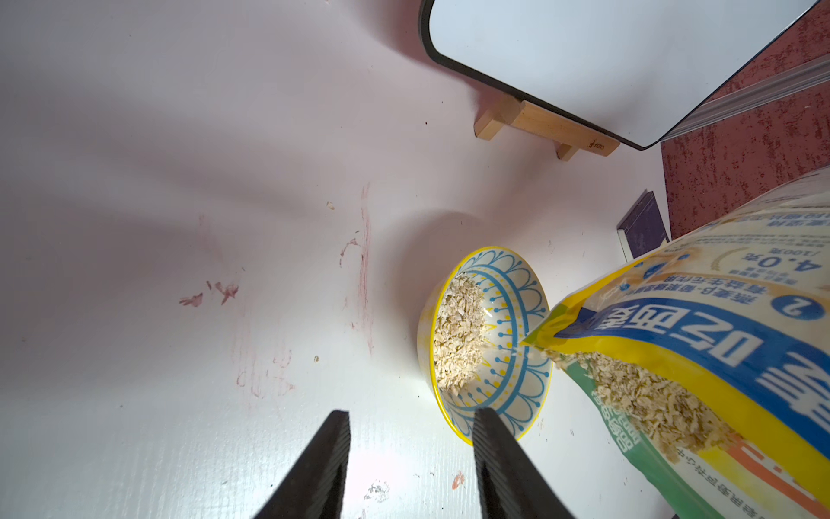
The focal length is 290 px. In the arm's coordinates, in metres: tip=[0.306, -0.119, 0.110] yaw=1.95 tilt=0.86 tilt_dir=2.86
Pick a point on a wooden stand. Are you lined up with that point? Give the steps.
Wooden stand: at (514, 112)
Going straight down, the gripper lands at: (316, 372)
Gap right in the image ≈ 0.136 m
Gap up in the image ≈ 0.184 m
Image right, in the arm's axes = (cos(yaw), sin(yaw)) = (cos(1.95), sin(1.95)) = (-0.370, 0.929)
Image up, in the arm's axes = (-sin(yaw), cos(yaw)) = (-0.929, -0.370)
Move = gap right × image right + gap up × image up = 0.136 × (-0.370, 0.929) + 0.184 × (-0.929, -0.370) = (-0.221, 0.058) m
Goal = tip + move = (0.306, -0.119) + (-0.221, 0.058) = (0.085, -0.061) m
Length of the move = √((-0.221)² + 0.058²) = 0.228 m
Lined up (within 0.02 m)? 0.228 ≥ 0.02, so no
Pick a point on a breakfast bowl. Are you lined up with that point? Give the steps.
Breakfast bowl: at (508, 386)
Going straight down, the gripper lands at: (316, 372)
Gap right in the image ≈ 0.133 m
Gap up in the image ≈ -0.018 m
Image right, in the arm's axes = (cos(yaw), sin(yaw)) = (cos(1.95), sin(1.95)) = (-0.370, 0.929)
Image up, in the arm's axes = (-sin(yaw), cos(yaw)) = (-0.929, -0.370)
Move = gap right × image right + gap up × image up = 0.133 × (-0.370, 0.929) + (-0.018) × (-0.929, -0.370) = (-0.032, 0.130) m
Goal = tip + move = (0.306, -0.119) + (-0.032, 0.130) = (0.274, 0.011) m
Length of the move = √((-0.032)² + 0.130²) = 0.134 m
Lined up (within 0.02 m)? 0.134 ≥ 0.02, so no
